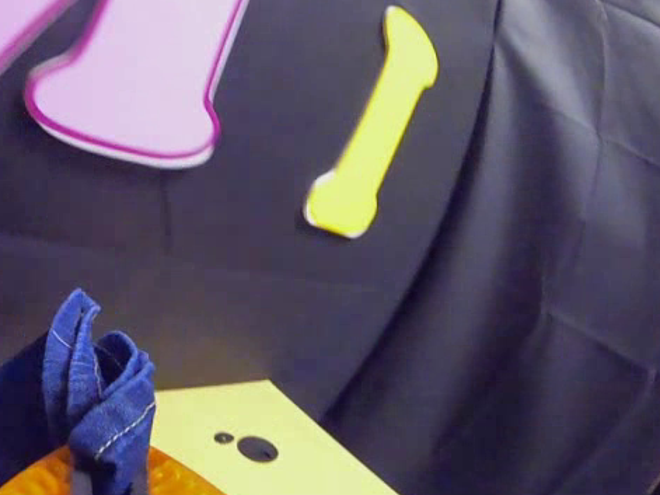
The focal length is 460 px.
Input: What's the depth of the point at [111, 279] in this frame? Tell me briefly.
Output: About 34.1 centimeters from the camera.
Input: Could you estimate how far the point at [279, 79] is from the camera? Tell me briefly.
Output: Around 35.6 centimeters.
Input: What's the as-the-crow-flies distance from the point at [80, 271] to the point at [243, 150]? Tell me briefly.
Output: About 17.8 centimeters apart.
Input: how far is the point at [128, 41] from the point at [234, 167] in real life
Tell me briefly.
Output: Around 15.1 centimeters, point to point.
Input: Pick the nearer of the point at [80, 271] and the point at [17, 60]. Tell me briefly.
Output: the point at [17, 60]
